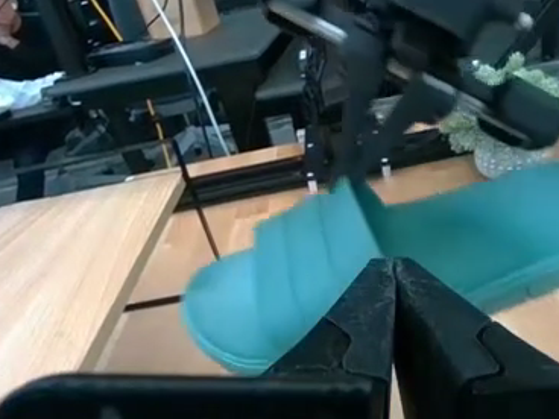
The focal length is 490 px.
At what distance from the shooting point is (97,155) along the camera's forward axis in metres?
2.46

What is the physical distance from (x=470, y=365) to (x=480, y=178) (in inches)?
23.70

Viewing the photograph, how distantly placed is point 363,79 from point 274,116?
74.3cm

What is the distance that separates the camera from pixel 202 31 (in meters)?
1.23

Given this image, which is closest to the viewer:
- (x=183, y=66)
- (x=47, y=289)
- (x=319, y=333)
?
(x=319, y=333)

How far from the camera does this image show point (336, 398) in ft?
0.11

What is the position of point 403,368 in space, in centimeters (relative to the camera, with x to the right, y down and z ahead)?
(2.2, 2.8, 8.5)

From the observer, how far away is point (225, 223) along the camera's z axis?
2.217ft

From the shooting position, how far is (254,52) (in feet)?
3.17

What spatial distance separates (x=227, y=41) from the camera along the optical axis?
1089mm

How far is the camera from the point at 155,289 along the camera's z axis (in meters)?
0.59

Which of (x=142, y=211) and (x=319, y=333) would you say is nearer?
(x=319, y=333)

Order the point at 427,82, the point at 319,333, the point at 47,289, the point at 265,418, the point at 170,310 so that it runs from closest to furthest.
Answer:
the point at 265,418 < the point at 319,333 < the point at 427,82 < the point at 47,289 < the point at 170,310

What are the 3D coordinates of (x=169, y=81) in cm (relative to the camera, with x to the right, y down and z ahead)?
(-21.3, -25.4, 99.9)

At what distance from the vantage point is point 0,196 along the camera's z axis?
250.5 centimetres

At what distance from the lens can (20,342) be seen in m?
0.31

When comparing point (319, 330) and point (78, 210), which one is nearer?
point (319, 330)

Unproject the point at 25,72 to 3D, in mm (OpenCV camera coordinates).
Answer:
(-1122, -616, 2334)

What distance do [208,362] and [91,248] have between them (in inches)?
5.99

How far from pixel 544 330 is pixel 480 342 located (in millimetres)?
382

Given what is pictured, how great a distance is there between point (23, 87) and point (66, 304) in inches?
74.14

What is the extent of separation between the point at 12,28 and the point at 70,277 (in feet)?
8.29

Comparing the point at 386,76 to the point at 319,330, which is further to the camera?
the point at 386,76
